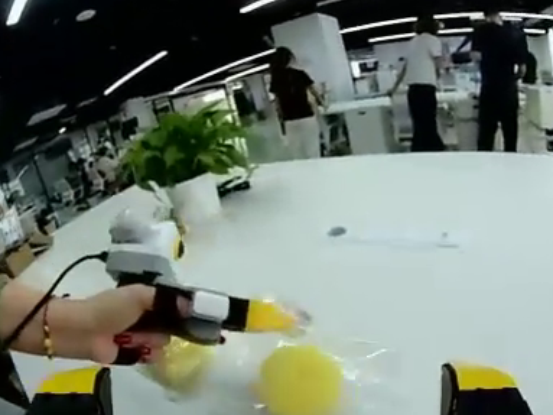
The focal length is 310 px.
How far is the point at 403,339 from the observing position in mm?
309

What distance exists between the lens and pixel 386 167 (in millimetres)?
926

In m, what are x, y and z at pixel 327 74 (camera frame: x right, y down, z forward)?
(0.884, -2.375, 5.007)

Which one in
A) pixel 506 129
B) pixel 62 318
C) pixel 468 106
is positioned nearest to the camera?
pixel 62 318

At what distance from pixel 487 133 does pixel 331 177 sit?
2215 millimetres

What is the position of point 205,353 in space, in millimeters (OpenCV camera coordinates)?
(-94, 191, 361)

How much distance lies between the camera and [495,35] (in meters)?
1.834

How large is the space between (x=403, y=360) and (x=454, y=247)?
0.247 meters

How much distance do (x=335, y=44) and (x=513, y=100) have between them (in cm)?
377.6

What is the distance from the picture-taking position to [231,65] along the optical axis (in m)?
5.425

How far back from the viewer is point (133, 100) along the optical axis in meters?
5.871

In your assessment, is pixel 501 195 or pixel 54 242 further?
pixel 54 242

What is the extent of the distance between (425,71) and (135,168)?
2360mm

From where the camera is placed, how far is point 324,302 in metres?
0.411

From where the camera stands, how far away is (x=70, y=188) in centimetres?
509.4

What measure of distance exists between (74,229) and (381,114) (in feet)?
9.576

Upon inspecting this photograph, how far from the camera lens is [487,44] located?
74.22 inches

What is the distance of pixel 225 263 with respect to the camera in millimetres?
592

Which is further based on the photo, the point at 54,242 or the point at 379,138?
the point at 379,138

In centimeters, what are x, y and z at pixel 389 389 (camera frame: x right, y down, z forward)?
(11.5, 18.1, 25.2)

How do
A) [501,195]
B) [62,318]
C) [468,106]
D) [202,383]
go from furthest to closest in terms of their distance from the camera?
[468,106]
[501,195]
[202,383]
[62,318]

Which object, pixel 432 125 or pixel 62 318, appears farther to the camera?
pixel 432 125

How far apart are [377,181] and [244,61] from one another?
5.414 meters
